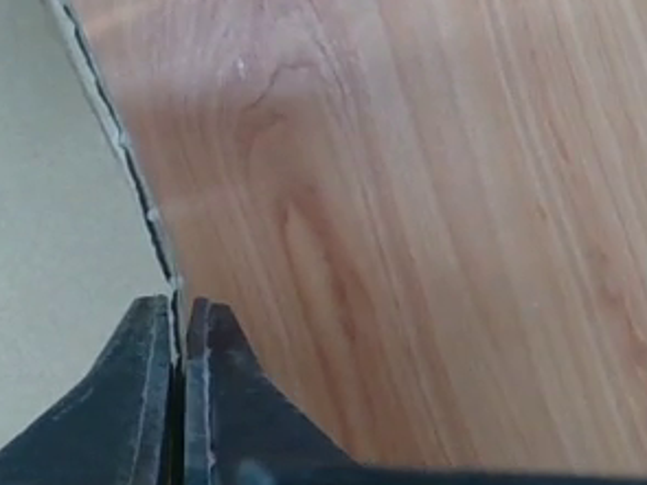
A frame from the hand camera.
(1) Estimate how far from the lens point x=584, y=143 is.
[A] 11.2 inches [B] 6.6 inches
Solution: A
(2) How far away does point x=308, y=20 sit from the point where this was shot?
[A] 3.5 inches [B] 6.4 inches [C] 11.9 inches
Solution: C
(3) Guess how far point x=130, y=27 is from the lens.
[A] 12.4 inches [B] 24.6 inches
Solution: A
(4) How far is point x=643, y=244 from where the picture was taken?
[A] 11.1 inches [B] 23.0 inches
Solution: A
